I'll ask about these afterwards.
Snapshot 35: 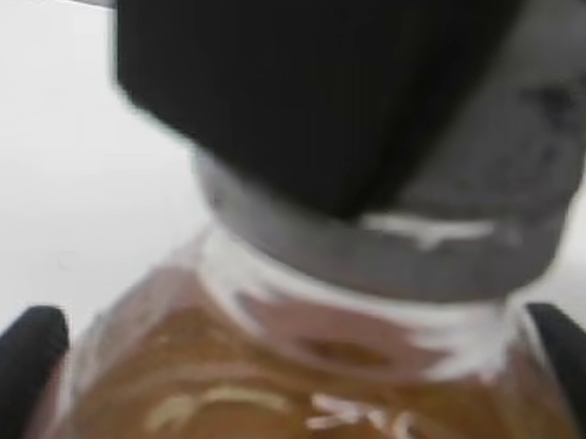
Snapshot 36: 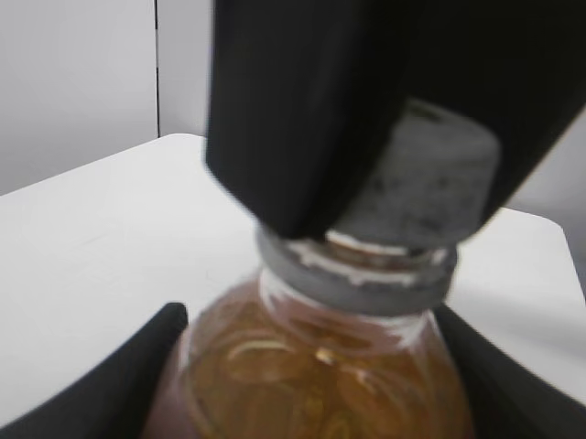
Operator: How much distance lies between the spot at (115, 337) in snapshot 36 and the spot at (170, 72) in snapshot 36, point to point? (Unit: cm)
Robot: Around 50.9 cm
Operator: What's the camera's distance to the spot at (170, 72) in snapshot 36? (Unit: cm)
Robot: Around 71.2 cm
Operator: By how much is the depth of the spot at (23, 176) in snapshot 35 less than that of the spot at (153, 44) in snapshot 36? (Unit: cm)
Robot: 26.5 cm
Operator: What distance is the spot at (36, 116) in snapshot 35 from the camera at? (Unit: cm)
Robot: Around 50.2 cm
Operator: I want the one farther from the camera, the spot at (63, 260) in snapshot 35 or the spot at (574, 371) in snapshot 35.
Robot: The spot at (63, 260) in snapshot 35
